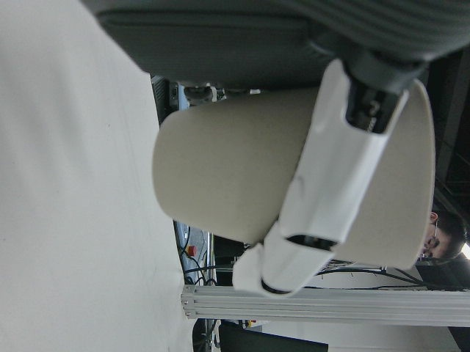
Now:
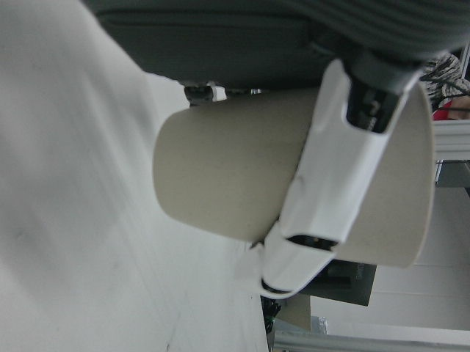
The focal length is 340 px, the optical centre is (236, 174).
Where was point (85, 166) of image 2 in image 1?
out of view
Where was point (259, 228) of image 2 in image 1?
moved
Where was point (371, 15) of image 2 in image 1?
on the gripper
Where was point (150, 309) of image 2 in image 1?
out of view
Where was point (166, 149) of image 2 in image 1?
moved
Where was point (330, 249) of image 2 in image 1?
on the gripper
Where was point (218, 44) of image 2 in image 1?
on the gripper
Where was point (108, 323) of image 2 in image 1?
out of view
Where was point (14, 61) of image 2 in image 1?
out of view
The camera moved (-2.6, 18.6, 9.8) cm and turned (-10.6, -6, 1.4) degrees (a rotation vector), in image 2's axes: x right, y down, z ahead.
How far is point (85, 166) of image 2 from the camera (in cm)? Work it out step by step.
Match in image 1: out of view, so can't triangulate
Estimated depth ~ 21.6 cm
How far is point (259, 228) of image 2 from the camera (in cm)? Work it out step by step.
Match in image 1: it moved, so can't triangulate
Estimated depth ~ 12.2 cm
